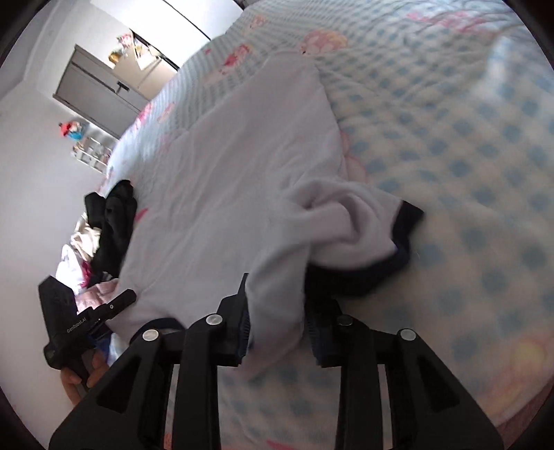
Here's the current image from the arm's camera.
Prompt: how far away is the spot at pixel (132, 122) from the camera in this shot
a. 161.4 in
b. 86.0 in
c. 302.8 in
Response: b

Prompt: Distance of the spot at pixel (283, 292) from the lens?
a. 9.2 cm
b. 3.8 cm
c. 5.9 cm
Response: a

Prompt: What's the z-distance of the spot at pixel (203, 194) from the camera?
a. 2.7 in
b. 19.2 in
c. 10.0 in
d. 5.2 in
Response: c

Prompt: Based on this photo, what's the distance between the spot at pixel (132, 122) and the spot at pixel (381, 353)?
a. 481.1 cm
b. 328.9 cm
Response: b

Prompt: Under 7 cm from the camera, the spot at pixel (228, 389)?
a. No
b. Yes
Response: a

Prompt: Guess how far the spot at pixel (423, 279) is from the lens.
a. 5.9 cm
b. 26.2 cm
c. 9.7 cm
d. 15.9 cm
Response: c

